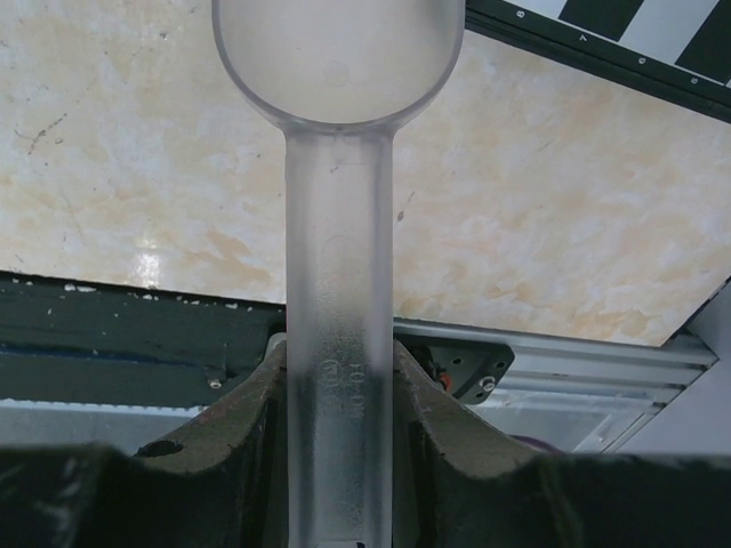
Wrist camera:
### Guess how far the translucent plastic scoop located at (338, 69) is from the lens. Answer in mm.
109 mm from the camera.

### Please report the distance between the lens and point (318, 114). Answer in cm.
Point (318, 114) sits about 10.9 cm away.

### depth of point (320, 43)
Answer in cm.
Close to 10.9 cm.

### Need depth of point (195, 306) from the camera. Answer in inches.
Point (195, 306) sits about 12.9 in away.

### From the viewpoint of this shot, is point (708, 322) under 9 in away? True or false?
False

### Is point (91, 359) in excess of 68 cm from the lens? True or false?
False

